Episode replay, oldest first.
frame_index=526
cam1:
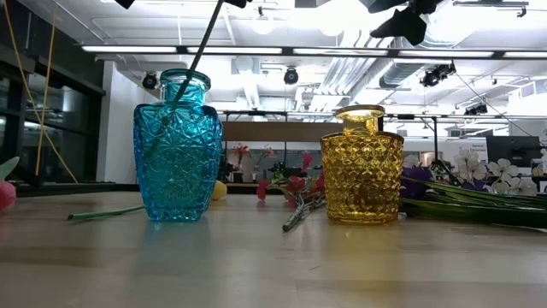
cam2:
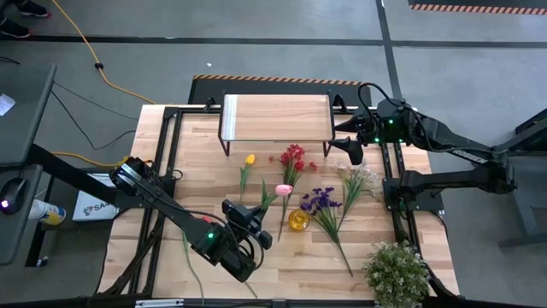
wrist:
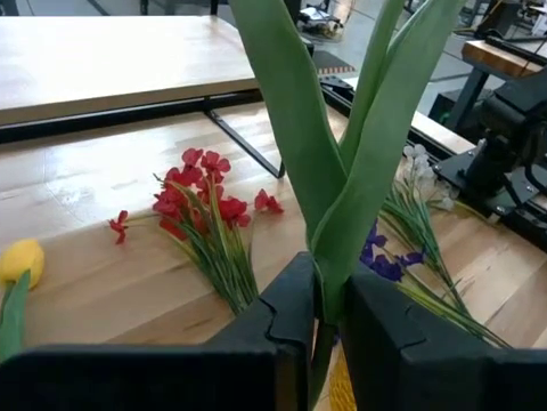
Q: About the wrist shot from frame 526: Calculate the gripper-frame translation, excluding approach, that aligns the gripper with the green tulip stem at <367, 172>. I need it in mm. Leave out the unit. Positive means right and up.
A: [9, 31]
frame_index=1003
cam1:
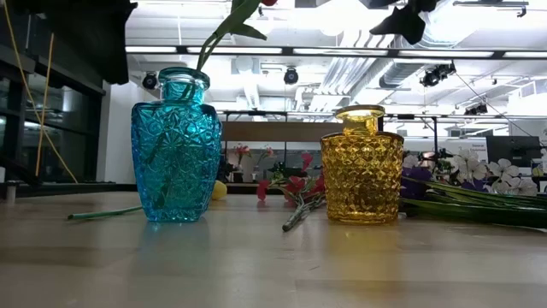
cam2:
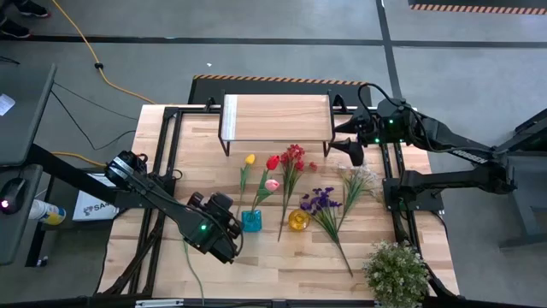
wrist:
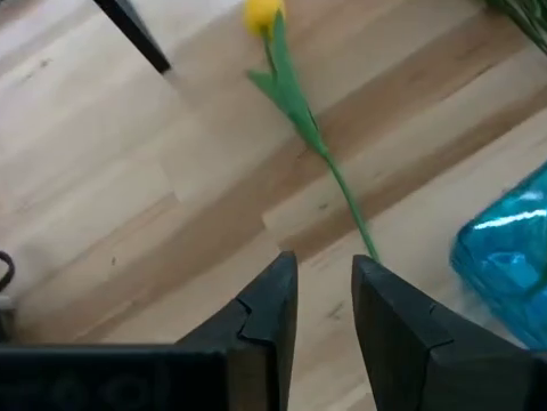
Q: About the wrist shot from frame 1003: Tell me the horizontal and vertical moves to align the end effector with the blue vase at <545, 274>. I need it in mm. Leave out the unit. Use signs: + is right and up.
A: [75, -9]
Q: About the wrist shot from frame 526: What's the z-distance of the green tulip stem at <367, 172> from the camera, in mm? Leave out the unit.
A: 98
